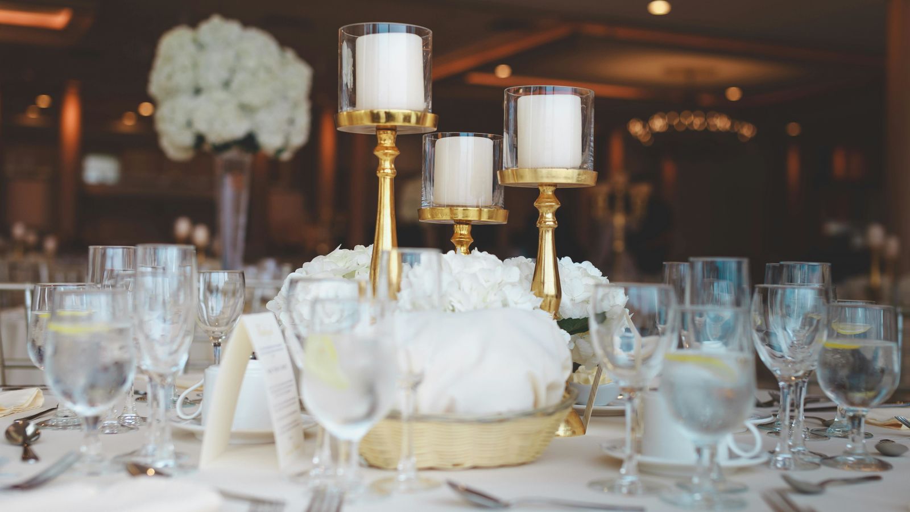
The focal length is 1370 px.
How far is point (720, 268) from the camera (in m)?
1.301
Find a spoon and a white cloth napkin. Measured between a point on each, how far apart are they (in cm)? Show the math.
Spoon: at (504, 504), depth: about 109.4 cm
White cloth napkin: at (486, 360), depth: about 120.1 cm
Difference in the image plane: about 10.7 cm
Depth difference = 120.1 - 109.4 = 10.7 cm
Total distance = sqrt(difference in the image plane^2 + depth difference^2) = sqrt(10.7^2 + 10.7^2) = 15.1 cm
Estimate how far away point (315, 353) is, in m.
1.105
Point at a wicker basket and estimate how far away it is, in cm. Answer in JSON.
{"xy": [468, 438], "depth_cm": 120.2}
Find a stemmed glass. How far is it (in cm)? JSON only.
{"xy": [406, 342], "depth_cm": 116.7}
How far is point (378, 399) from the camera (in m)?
1.094
